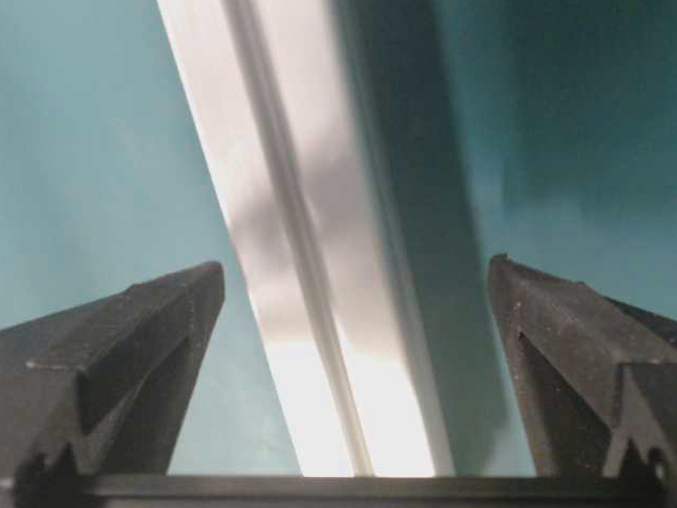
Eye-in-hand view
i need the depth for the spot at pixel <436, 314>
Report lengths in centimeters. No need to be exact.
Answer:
Close to 19 centimeters.
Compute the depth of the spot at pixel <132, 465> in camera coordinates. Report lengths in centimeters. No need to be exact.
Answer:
Estimated at 12 centimeters.
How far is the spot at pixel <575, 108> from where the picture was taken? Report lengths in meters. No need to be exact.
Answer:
Somewhere near 0.17 meters.
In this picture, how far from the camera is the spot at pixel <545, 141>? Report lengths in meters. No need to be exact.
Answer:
It's roughly 0.18 meters from the lens.
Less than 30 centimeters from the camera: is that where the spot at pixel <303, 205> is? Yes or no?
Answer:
yes
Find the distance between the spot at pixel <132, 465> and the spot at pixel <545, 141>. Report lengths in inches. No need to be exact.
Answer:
I'd say 5 inches.
